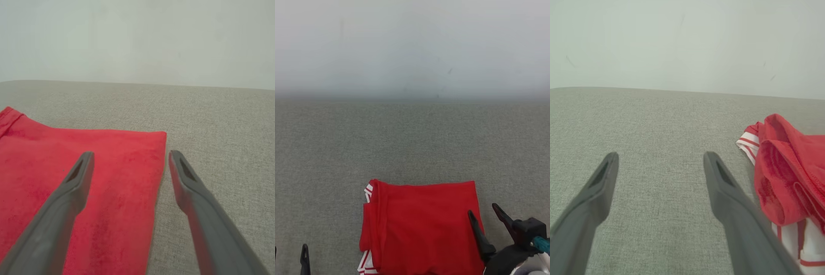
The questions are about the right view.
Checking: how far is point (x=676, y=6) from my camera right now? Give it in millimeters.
547 mm
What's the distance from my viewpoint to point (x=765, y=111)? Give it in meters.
0.386 m
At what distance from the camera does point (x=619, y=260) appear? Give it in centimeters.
15.9 cm
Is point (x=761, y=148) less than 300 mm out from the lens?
yes
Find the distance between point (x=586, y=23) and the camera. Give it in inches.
21.6 in
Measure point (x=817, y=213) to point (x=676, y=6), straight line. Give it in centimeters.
55.8 cm
